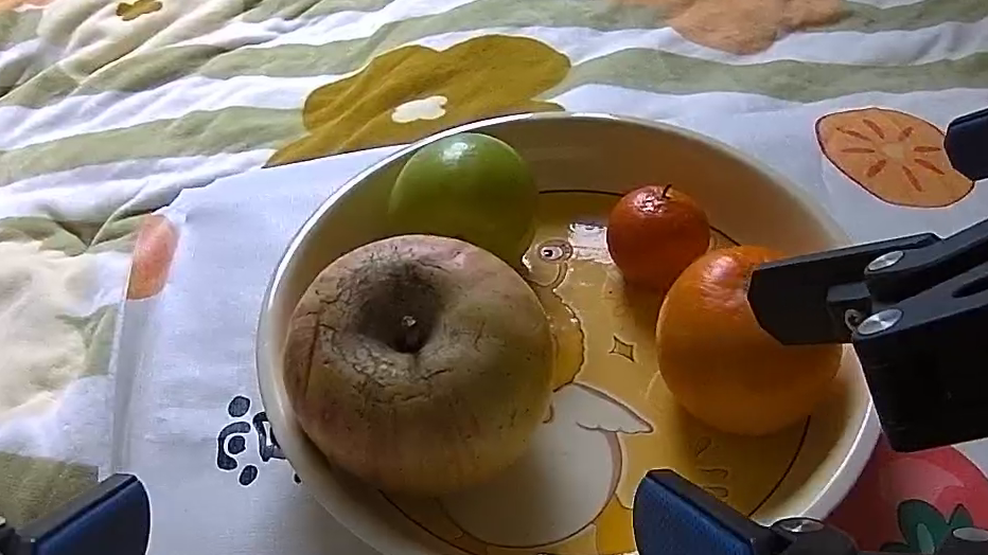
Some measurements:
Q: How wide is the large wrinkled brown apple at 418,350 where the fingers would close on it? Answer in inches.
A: 2.7 inches or so.
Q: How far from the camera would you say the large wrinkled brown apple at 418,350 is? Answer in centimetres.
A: 19.7 centimetres.
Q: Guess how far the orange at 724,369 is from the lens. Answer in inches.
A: I'd say 8.0 inches.
